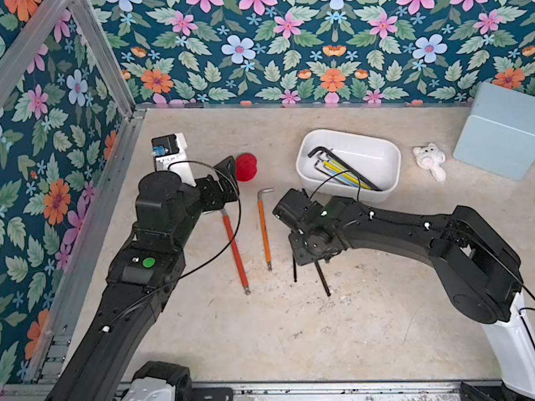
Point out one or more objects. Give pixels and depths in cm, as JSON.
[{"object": "red handled hex key", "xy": [234, 243], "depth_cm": 95.4}, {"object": "white plush bunny toy", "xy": [429, 158], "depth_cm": 106.3}]
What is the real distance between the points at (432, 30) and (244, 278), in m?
0.75
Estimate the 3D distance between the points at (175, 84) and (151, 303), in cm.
79.7
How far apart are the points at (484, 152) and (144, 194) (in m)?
0.75
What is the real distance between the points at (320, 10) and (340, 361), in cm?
77.1
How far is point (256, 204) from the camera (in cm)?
102.8
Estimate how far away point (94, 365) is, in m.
0.46
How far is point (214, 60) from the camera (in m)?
1.16
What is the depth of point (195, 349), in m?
0.83
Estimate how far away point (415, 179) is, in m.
1.07
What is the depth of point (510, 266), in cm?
55.6
